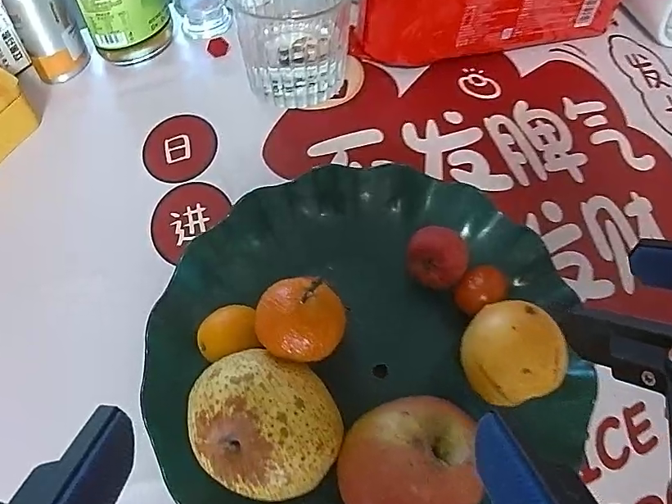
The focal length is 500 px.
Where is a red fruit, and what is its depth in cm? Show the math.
Location: (435, 252)
Endpoints: (437, 226), (437, 289)
Span in pixels = 289 − 226 = 63 px
Physical span ≈ 3.4 cm
Depth = focal length × physical span ÷ span in pixels = 500 × 3.4 ÷ 63 = 27.0 cm
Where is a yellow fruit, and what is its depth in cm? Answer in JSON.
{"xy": [512, 345], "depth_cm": 22.1}
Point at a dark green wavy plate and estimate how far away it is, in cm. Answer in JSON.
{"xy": [344, 226], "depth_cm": 29.5}
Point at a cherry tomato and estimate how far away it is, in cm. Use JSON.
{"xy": [485, 285], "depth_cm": 26.1}
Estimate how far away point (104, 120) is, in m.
0.368
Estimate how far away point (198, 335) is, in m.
0.254
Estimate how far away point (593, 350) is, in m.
0.137
